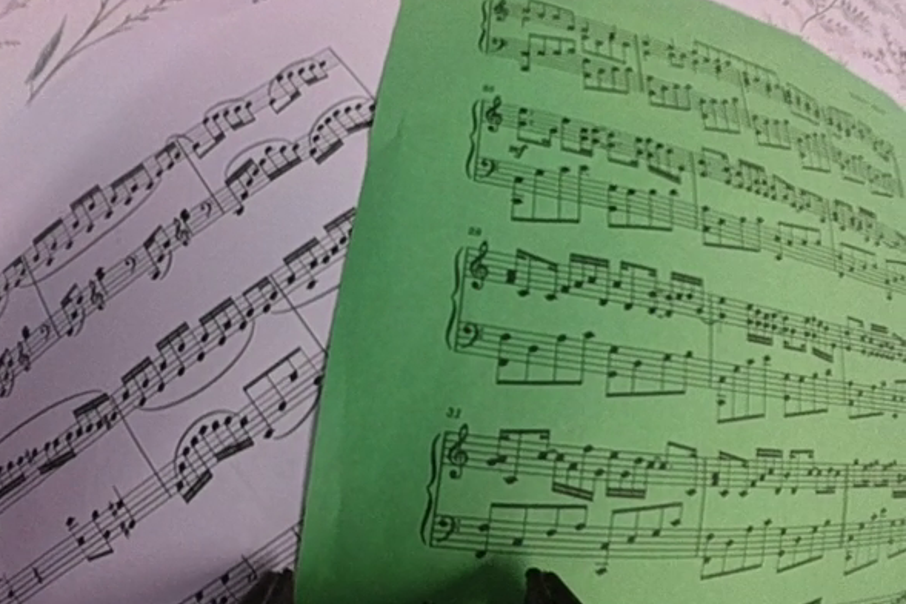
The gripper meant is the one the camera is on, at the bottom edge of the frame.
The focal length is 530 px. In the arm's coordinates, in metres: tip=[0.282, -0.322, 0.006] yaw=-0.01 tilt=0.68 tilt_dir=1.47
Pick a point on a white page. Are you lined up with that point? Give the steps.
White page: pixel (122, 355)
Going straight down, the gripper lands at: (409, 593)
Offset right in the image ~ -0.063 m
Offset up in the image ~ 0.048 m
Image right, in the arm's axes = (cos(yaw), sin(yaw)) = (cos(-0.01), sin(-0.01)) = (1.000, -0.010)
Image up, in the arm's axes = (-sin(yaw), cos(yaw)) = (0.010, 1.000)
Move = offset right * image right + offset up * image up = -0.063 * (1.000, -0.010) + 0.048 * (0.010, 1.000) = (-0.063, 0.049) m
Target = tip + move = (0.282, -0.322) + (-0.063, 0.049) = (0.219, -0.273) m
Distance to move = sqrt((-0.063)**2 + 0.049**2) = 0.080 m
Lined up (within 0.02 m)? 0.080 >= 0.02, so no
